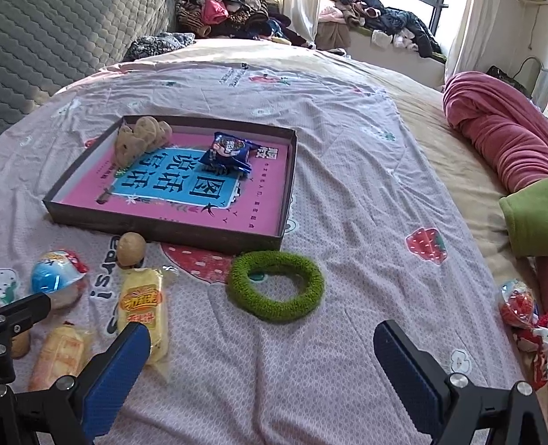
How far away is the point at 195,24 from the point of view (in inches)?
51.06

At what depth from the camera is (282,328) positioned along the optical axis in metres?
0.21

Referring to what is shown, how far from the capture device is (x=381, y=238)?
30.6 cm

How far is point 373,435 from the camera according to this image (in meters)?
0.15

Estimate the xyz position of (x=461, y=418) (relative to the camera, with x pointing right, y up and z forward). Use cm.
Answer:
(5.2, -5.1, 4.6)

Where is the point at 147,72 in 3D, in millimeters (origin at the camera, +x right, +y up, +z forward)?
(-376, 464, 674)

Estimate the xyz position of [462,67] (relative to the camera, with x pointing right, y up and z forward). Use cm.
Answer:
(189.1, 160.4, 191.2)

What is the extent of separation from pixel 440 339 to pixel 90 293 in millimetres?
343

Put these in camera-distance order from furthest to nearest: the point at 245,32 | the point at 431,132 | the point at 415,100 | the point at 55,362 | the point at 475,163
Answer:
the point at 245,32, the point at 415,100, the point at 431,132, the point at 475,163, the point at 55,362

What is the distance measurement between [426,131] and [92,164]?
0.76 m

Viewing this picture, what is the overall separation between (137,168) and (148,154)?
0.04 metres

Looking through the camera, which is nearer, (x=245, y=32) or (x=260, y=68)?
(x=260, y=68)

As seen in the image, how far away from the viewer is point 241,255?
0.27 m

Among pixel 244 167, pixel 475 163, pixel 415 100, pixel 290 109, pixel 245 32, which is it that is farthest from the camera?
pixel 245 32

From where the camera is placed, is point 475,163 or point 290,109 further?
point 475,163

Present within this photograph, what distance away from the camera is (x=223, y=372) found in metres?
0.18

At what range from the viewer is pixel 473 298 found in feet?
0.84

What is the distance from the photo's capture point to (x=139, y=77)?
2.078ft

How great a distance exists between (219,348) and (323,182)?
0.857 ft

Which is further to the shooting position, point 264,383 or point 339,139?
point 339,139

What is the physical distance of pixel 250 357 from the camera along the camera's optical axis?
0.624ft

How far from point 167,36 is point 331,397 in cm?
156.7

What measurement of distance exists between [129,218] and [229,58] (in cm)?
92.6
